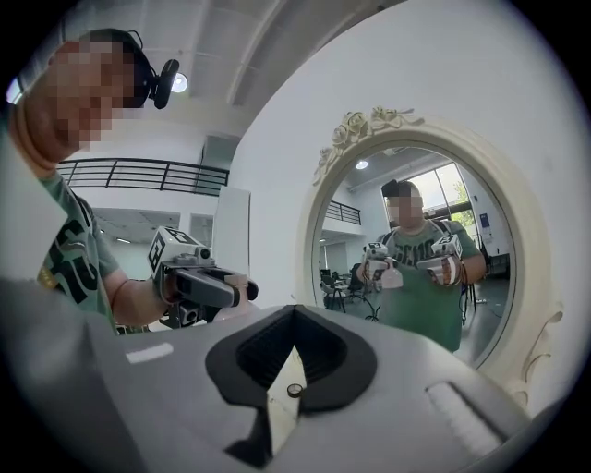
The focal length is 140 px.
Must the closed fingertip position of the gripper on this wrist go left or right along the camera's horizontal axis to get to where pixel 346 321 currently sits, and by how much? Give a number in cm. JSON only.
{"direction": "right", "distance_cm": 3.9}

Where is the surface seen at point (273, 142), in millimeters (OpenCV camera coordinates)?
(-133, -590, 766)

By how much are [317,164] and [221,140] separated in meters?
5.112

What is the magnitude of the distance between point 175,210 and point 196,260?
3.378 m

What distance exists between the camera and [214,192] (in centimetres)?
316.7

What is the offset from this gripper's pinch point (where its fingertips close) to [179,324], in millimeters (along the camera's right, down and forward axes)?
(-165, 77, 45)

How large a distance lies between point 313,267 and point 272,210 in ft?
1.289

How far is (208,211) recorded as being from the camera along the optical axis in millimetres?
2850

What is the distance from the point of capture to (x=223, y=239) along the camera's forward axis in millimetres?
980

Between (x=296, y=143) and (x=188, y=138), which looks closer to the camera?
(x=296, y=143)

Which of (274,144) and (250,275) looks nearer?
(274,144)

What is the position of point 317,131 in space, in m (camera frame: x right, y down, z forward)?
(0.074, -0.358, 0.402)

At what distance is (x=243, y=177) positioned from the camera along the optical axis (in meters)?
1.518

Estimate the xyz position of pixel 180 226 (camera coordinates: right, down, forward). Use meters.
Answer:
(-2.421, -0.228, 2.464)

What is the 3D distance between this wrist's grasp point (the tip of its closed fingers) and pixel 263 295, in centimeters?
73.2

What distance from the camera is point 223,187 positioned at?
1037 mm

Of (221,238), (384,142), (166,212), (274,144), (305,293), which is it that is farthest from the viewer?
(166,212)

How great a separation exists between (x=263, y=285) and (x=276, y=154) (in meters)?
0.737

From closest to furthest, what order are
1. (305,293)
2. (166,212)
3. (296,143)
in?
(305,293) → (296,143) → (166,212)

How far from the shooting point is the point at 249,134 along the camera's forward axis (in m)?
1.574

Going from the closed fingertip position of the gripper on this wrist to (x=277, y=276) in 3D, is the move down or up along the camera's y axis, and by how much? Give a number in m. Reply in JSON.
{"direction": "down", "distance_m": 0.121}

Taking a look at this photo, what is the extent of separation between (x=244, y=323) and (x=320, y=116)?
0.575 metres

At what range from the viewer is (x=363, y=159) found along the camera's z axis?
29.2 centimetres

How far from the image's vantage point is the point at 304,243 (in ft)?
1.368

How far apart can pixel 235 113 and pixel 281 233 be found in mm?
5248

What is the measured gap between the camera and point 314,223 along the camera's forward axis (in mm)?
411

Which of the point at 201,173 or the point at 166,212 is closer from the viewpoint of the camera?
the point at 166,212
